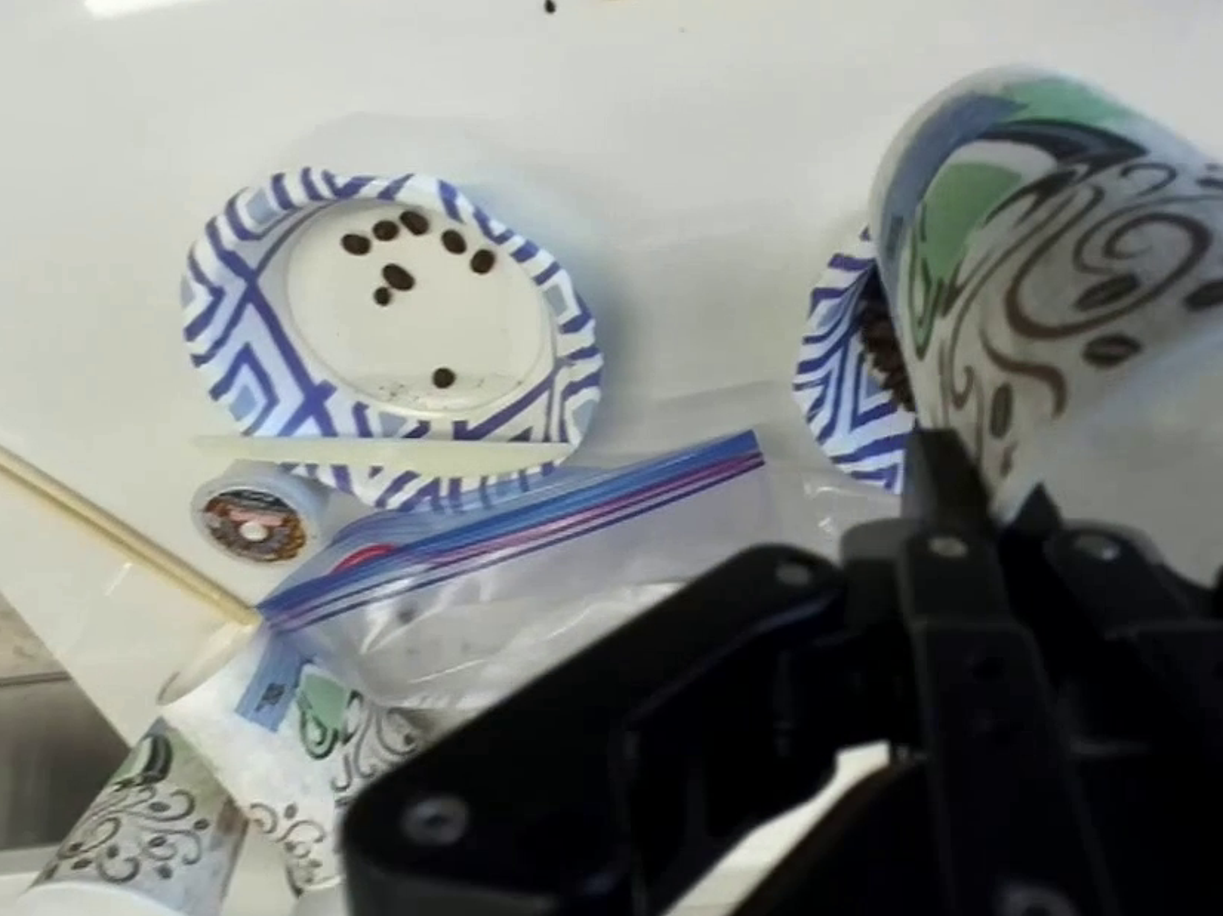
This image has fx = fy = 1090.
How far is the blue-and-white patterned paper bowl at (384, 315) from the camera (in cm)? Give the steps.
Real span ≈ 14.4 cm
Opposite edges: (182, 299), (588, 309)
Apparent span = sqrt((588 - 182)^2 + (309 - 299)^2) = 406 px
Depth = focal length * real span / apparent span = 1090 * 14.4 / 406 = 38.7 cm
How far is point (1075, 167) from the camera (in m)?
0.174
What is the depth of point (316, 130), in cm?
38.5
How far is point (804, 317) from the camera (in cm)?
42.1
